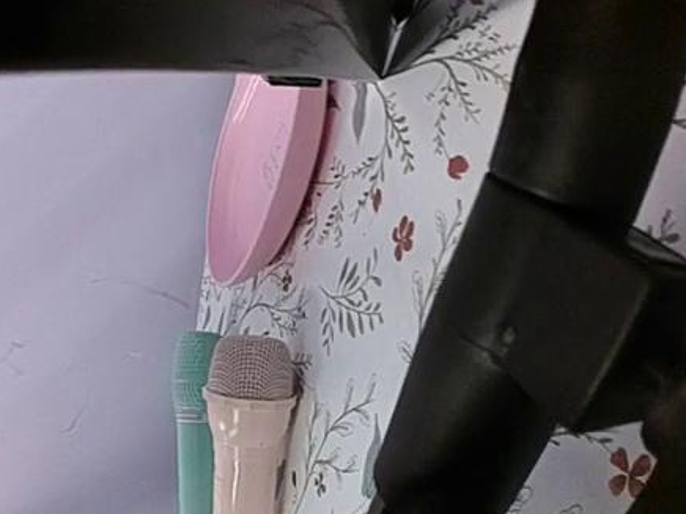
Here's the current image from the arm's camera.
How far does the camera sit from the surface at column 74, row 88? Reply in plain English. -> From the lens, the surface at column 74, row 88 is about 587 mm away.
Distance of the surface at column 460, row 510 from the lens? Reply in plain English. -> Along the camera's viewing axis, the surface at column 460, row 510 is 71 mm out.
Assess if the surface at column 351, row 381 is at a larger distance from the camera than the surface at column 301, row 162. Answer yes or no. -> no
distance from camera to the surface at column 312, row 327? Reply in plain English. -> From the viewpoint of this photo, the surface at column 312, row 327 is 278 mm away.
Tell which is farther away: the surface at column 497, row 376 or the surface at column 158, row 233. Reply in plain English. -> Of the surface at column 497, row 376 and the surface at column 158, row 233, the more remote from the camera is the surface at column 158, row 233.
Checking: how far is the surface at column 312, row 327 from the surface at column 158, row 233? Reply in plain English. -> The distance from the surface at column 312, row 327 to the surface at column 158, row 233 is 406 mm.
